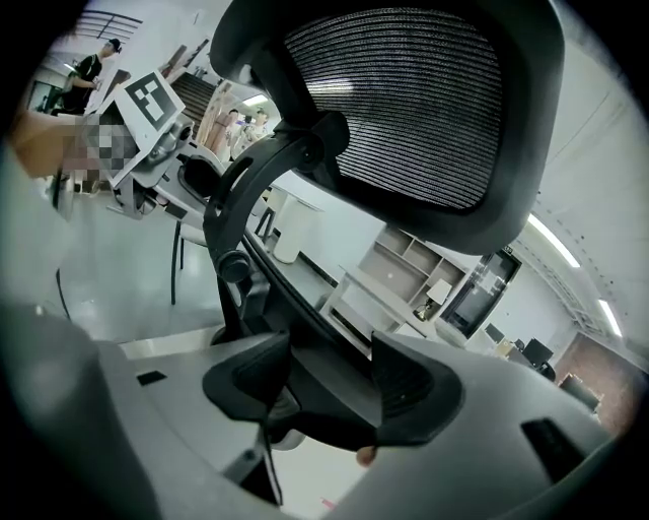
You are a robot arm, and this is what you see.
Which is farther out, the spot at pixel column 416, row 330 or the spot at pixel column 435, row 273?
(A) the spot at pixel column 416, row 330
(B) the spot at pixel column 435, row 273
(B)
Which is farther out, the spot at pixel column 404, row 293 or the spot at pixel column 393, row 310?
(A) the spot at pixel column 404, row 293
(B) the spot at pixel column 393, row 310
(A)
distance from camera to the spot at pixel column 410, row 320?
(A) 7.7 feet
(B) 5.1 feet
(C) 3.4 feet
(D) 11.5 feet
(C)
What distance separates the spot at pixel column 410, row 283 from the camera?
(A) 2.5 feet
(B) 8.3 feet
(C) 4.5 feet
(C)
From the camera, how far is the spot at pixel column 430, row 259?
(A) 6.0 feet
(B) 2.8 feet
(C) 1.9 feet
(D) 4.1 feet
(D)
